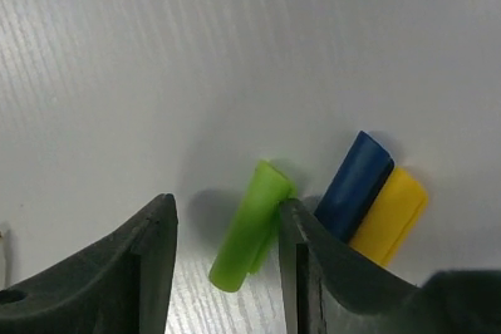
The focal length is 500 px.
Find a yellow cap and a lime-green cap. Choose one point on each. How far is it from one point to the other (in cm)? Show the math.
Yellow cap: pixel (401, 204), depth ≈ 14.3 cm
Lime-green cap: pixel (253, 229), depth ≈ 15.1 cm
Offset in the image plane ≈ 4.4 cm
Depth offset = 15.1 − 14.3 = 0.8 cm
Distance = √(offset in the image plane² + depth offset²) = √(4.4² + 0.8²) = 4.5 cm
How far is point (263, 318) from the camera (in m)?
0.16
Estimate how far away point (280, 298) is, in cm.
15.9
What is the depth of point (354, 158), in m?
0.14
